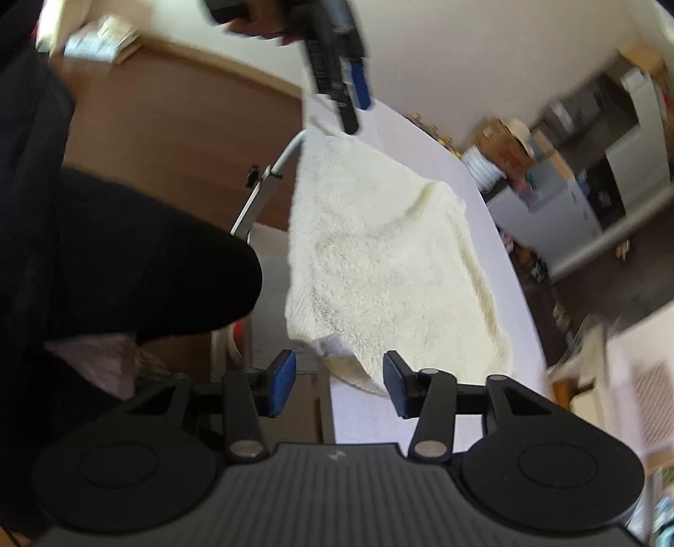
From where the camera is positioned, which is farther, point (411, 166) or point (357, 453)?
point (411, 166)

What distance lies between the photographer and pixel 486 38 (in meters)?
1.27

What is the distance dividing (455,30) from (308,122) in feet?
5.73

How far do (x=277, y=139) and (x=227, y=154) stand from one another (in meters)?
0.34

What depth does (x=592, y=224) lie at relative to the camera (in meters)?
2.29

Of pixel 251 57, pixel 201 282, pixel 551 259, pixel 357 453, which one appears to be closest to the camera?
pixel 357 453

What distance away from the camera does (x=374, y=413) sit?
17.3cm

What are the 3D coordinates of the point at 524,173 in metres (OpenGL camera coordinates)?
(1.344, 0.802, -1.872)

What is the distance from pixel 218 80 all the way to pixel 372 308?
1789 mm

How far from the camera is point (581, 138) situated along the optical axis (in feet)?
5.69

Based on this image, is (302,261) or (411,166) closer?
(302,261)

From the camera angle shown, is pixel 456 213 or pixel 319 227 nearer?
pixel 319 227

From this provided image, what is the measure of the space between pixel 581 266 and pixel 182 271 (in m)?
3.74

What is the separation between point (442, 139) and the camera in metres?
1.83

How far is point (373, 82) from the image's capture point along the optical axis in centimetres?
158.6

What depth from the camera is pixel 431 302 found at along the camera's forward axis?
0.846ft

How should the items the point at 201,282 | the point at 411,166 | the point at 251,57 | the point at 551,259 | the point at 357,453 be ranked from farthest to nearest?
the point at 551,259
the point at 251,57
the point at 411,166
the point at 201,282
the point at 357,453

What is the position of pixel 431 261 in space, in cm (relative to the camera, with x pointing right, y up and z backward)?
(9.0, 2.3, -29.4)

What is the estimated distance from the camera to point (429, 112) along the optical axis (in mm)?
1777

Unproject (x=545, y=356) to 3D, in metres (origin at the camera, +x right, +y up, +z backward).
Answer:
(1.632, -0.565, -2.025)

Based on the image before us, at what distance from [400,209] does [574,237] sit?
317.1 centimetres

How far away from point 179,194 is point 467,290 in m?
0.99

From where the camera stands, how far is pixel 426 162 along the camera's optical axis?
43.6 centimetres
